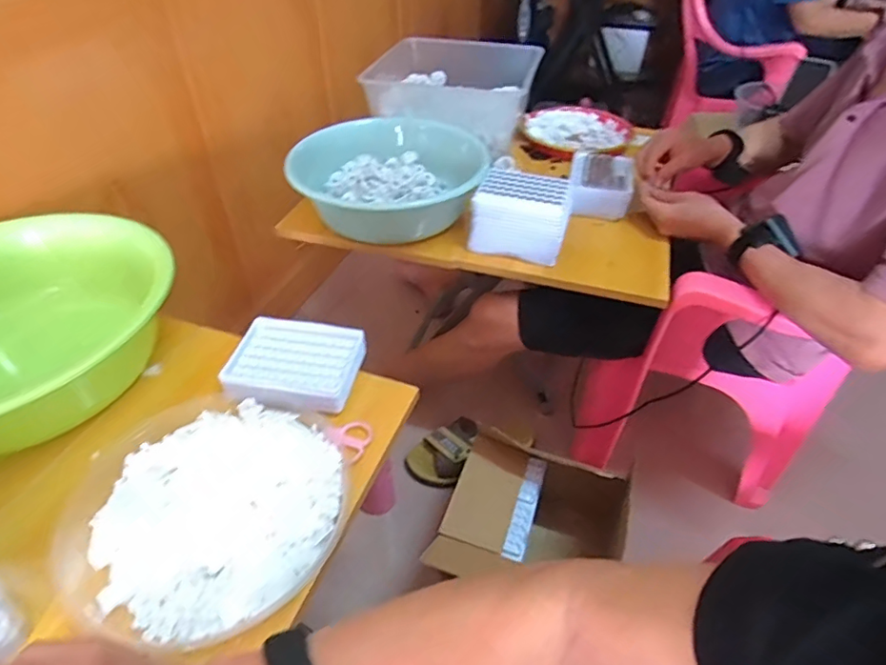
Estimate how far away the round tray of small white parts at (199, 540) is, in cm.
47.5
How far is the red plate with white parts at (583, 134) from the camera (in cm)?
107.0
